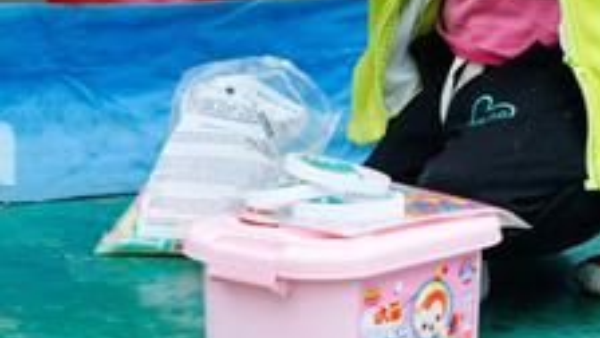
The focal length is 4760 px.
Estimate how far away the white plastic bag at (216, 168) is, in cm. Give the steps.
Edges: (95, 250), (321, 90)
Actual size ≈ 31.1 cm
Apparent size = √((321 − 95)² + (250 − 90)²) = 277 px
Distance = focal length × actual size ÷ apparent size = 4760 × 31.1 ÷ 277 = 534.4 cm
